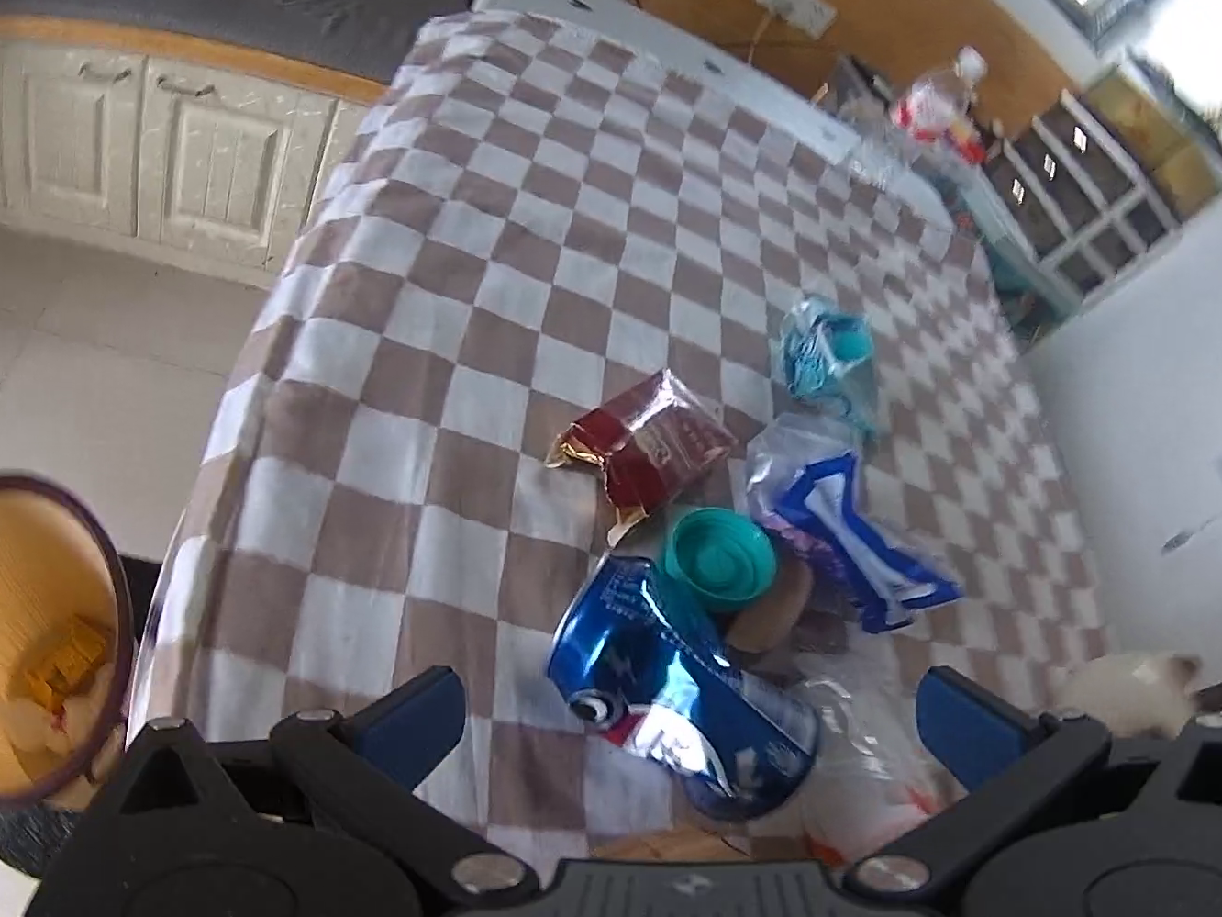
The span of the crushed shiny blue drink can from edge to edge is 4.7cm.
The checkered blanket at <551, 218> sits 38.5cm from the camera.
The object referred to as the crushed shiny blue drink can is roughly 10.0cm long.
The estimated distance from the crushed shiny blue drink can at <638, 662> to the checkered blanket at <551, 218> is 29.0cm.
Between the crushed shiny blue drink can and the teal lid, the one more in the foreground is the crushed shiny blue drink can.
